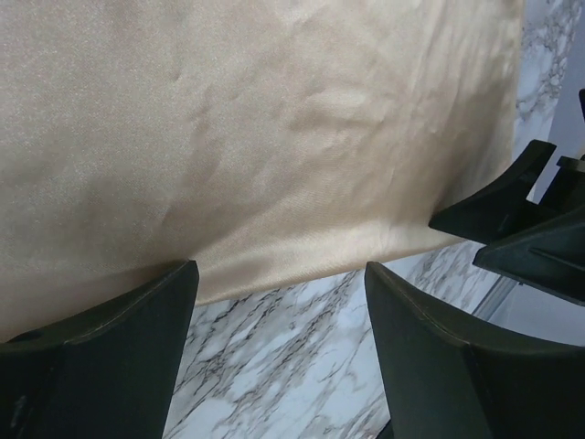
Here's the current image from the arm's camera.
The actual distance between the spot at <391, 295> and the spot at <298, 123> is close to 95 mm.
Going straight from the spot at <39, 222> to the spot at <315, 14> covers 133 mm.
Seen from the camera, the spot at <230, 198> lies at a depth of 155 mm.
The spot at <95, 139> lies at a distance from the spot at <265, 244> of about 91 mm.
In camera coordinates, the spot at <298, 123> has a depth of 168 mm.
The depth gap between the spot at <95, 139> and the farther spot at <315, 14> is 42 mm.
